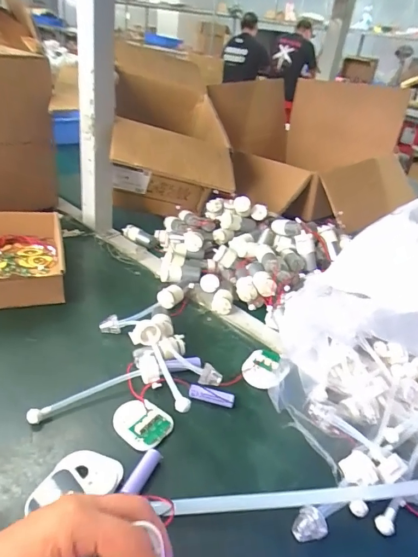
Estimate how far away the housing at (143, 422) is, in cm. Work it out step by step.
Opposite edges: (120, 405), (159, 444)
True size ≈ 5.7 cm
Size in pixels = √((159 - 120)² + (444 - 405)²) = 55 px
Focal length ≈ 410 px
Distance from the camera = focal length · true size / size in pixels = 410 · 5.7 / 55 = 42.5 cm
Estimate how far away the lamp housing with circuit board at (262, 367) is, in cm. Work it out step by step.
Opposite edges: (278, 354), (248, 384)
True size ≈ 5.3 cm
Size in pixels = √((278 - 248)² + (384 - 354)²) = 42 px
Distance from the camera = focal length · true size / size in pixels = 410 · 5.3 / 42 = 51.7 cm
